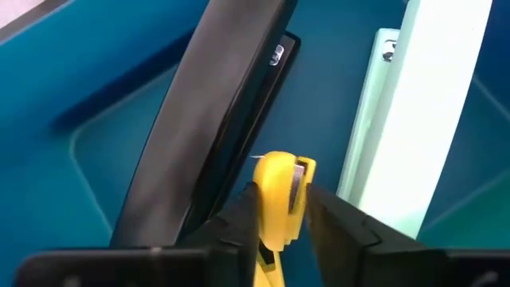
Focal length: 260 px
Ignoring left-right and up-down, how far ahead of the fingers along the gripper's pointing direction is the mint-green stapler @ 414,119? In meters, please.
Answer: 0.005 m
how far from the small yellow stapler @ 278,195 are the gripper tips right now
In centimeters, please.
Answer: 0.7 cm
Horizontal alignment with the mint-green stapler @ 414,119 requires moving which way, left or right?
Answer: Right
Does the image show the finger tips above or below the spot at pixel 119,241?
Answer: Above
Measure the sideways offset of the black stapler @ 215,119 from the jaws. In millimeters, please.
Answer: Left by 26 mm
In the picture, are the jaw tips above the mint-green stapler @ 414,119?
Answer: No
